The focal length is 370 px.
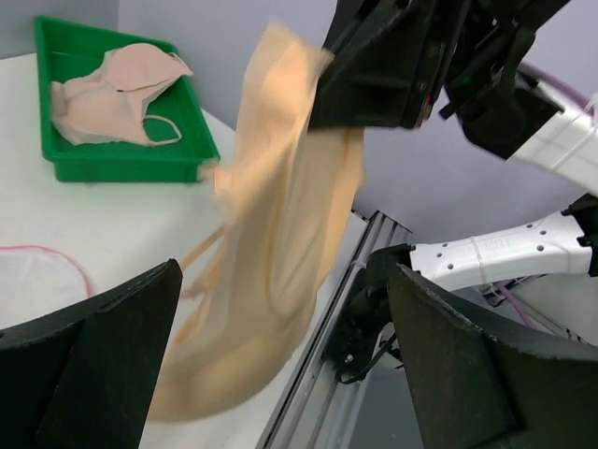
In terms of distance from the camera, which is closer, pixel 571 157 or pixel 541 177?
pixel 571 157

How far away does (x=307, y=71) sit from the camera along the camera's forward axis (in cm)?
15.9

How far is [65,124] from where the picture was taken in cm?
57.7

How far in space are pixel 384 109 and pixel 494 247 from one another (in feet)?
0.99

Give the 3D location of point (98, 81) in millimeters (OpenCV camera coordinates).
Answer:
(-374, -272, 680)

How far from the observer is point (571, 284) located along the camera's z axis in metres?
0.75

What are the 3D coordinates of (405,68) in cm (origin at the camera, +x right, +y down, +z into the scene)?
(6.0, -8.9, 20.5)

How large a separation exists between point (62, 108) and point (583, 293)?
3.418ft

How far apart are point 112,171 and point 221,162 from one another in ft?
0.70

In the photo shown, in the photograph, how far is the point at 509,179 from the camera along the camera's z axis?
0.65m

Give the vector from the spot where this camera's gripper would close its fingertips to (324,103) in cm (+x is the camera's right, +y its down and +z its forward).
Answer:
(1.9, -7.6, 2.5)

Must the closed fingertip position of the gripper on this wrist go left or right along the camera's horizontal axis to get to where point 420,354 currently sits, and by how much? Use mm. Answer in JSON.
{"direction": "right", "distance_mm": 44}

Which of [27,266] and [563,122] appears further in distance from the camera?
[27,266]

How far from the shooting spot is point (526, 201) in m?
0.67

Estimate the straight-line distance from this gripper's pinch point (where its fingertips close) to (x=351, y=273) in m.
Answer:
0.52

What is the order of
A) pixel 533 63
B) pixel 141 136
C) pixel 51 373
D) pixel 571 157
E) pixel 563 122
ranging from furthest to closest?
1. pixel 141 136
2. pixel 533 63
3. pixel 571 157
4. pixel 563 122
5. pixel 51 373

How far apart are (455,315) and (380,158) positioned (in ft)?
2.21

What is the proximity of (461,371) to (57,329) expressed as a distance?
0.09 meters

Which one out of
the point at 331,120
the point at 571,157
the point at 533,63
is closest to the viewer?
the point at 331,120

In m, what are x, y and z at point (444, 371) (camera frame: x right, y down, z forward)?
(0.038, 0.037, 0.093)

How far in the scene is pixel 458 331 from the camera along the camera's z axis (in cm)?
8.5

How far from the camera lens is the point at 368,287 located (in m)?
0.50

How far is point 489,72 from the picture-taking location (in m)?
0.27

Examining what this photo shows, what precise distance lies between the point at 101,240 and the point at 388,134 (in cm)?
52.5

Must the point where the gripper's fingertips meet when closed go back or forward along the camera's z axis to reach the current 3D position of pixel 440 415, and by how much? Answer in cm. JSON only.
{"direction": "back", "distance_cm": 5.3}

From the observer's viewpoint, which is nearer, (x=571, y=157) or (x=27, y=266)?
(x=571, y=157)

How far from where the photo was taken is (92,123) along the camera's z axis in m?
0.60
